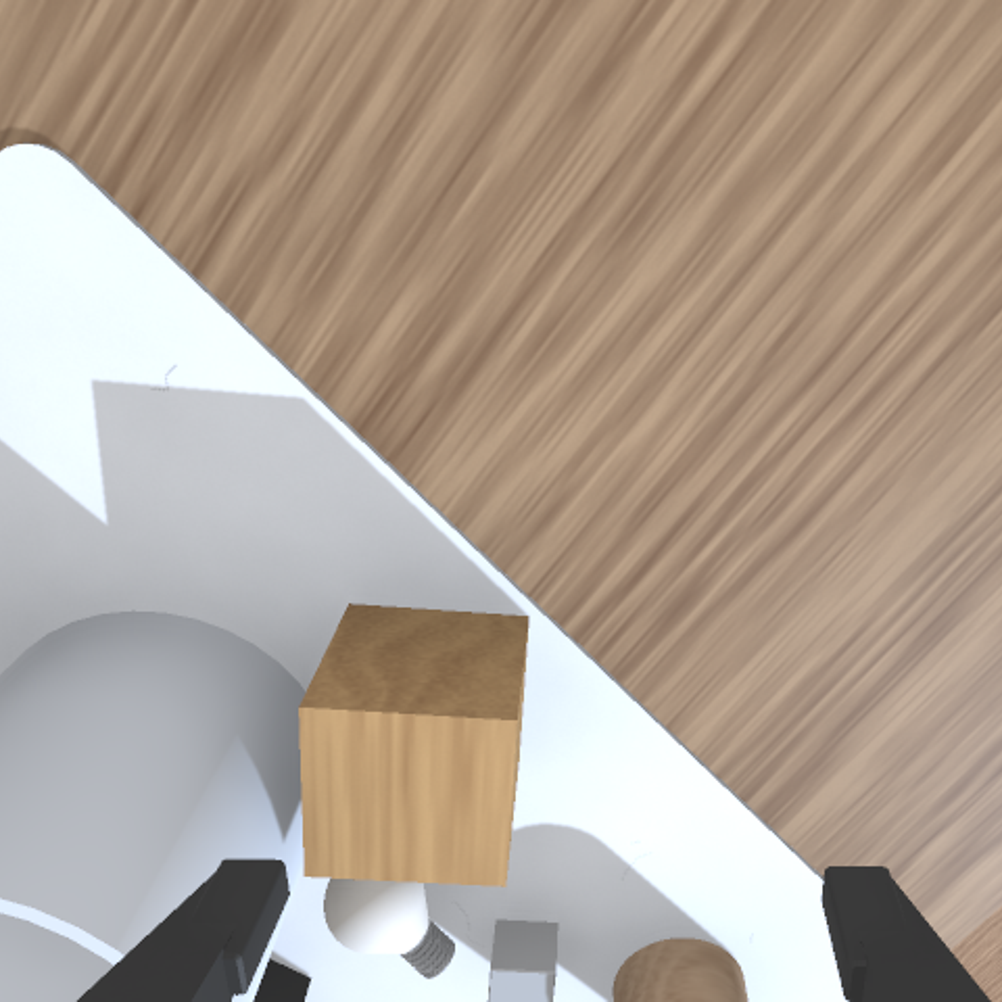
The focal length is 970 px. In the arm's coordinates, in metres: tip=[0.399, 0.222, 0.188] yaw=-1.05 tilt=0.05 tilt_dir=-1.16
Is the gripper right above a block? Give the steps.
Block: at (414, 746)
Going straight down, the gripper lands at: (569, 541)
Offset right in the image ~ -0.032 m
Offset up in the image ~ -0.025 m
Image right, in the arm's axes = (cos(yaw), sin(yaw)) = (cos(-1.05), sin(-1.05)) = (0.498, -0.867)
Image up, in the arm's axes = (-sin(yaw), cos(yaw)) = (0.867, 0.498)
Move = offset right * image right + offset up * image up = -0.032 * (0.498, -0.867) + (-0.025) * (0.867, 0.498) = (-0.038, 0.015) m
New position = tip + move = (0.399, 0.222) + (-0.038, 0.015) = (0.361, 0.237) m
Distance to move = sqrt((-0.038)**2 + 0.015**2) = 0.041 m
Lined up (within 0.02 m)? 0.041 >= 0.02, so no
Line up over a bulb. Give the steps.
Bulb: at (387, 921)
Going straight down, the gripper lands at: (569, 541)
Offset right in the image ~ -0.048 m
Offset up in the image ~ -0.095 m
Image right, in the arm's axes = (cos(yaw), sin(yaw)) = (cos(-1.05), sin(-1.05)) = (0.498, -0.867)
Image up, in the arm's axes = (-sin(yaw), cos(yaw)) = (0.867, 0.498)
Move = offset right * image right + offset up * image up = -0.048 * (0.498, -0.867) + (-0.095) * (0.867, 0.498) = (-0.106, -0.006) m
New position = tip + move = (0.399, 0.222) + (-0.106, -0.006) = (0.293, 0.216) m
Distance to move = sqrt((-0.106)**2 + (-0.006)**2) = 0.106 m
Lined up before the move (within 0.02 m)? 0.106 >= 0.02, so no
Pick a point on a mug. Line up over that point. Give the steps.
Mug: at (115, 794)
Going straight down, the gripper lands at: (569, 541)
Offset right in the image ~ -0.086 m
Offset up in the image ~ -0.023 m
Image right, in the arm's axes = (cos(yaw), sin(yaw)) = (cos(-1.05), sin(-1.05)) = (0.498, -0.867)
Image up, in the arm's axes = (-sin(yaw), cos(yaw)) = (0.867, 0.498)
Move = offset right * image right + offset up * image up = -0.086 * (0.498, -0.867) + (-0.023) * (0.867, 0.498) = (-0.063, 0.063) m
New position = tip + move = (0.399, 0.222) + (-0.063, 0.063) = (0.336, 0.285) m
Distance to move = sqrt((-0.063)**2 + 0.063**2) = 0.089 m
Lined up before the move (within 0.02 m)? 0.089 >= 0.02, so no
